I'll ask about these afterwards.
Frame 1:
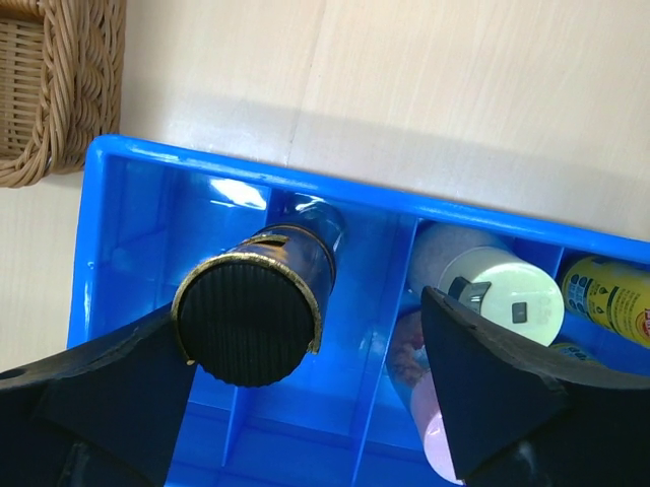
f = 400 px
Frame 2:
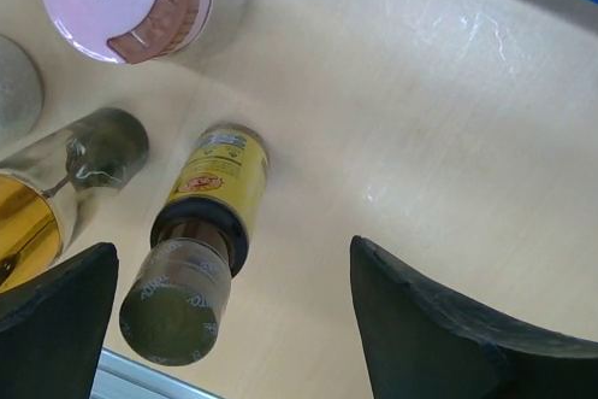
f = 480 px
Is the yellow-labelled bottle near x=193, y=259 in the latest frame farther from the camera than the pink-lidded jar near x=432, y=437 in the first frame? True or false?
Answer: False.
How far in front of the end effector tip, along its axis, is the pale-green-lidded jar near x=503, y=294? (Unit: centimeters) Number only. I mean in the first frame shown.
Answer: 1.2
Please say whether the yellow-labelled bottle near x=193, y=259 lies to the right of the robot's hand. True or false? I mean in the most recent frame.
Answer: False.
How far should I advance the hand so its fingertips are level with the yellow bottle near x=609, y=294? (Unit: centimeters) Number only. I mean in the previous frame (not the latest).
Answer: 3.8
